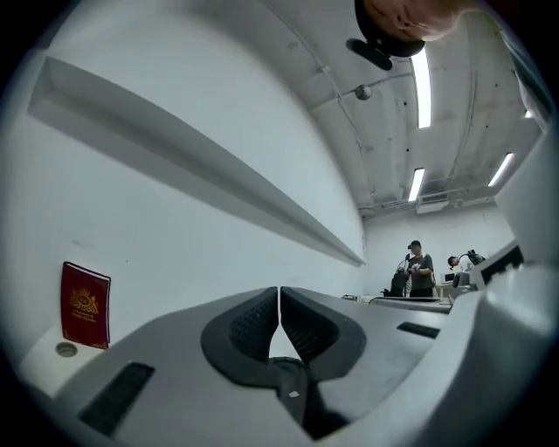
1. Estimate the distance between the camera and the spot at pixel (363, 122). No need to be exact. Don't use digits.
one hundred sixty-four centimetres
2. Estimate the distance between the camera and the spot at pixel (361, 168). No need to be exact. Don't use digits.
two hundred thirty-nine centimetres
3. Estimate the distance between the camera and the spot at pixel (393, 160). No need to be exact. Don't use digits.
two hundred fifteen centimetres
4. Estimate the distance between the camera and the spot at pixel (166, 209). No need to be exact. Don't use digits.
thirty-seven centimetres
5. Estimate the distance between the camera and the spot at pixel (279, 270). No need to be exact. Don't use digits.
seventy-eight centimetres
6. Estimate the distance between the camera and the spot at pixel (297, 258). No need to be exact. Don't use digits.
ninety-four centimetres
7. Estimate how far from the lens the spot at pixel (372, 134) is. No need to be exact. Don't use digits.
one hundred eighty centimetres
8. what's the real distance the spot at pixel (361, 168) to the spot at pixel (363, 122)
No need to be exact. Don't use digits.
ninety-seven centimetres
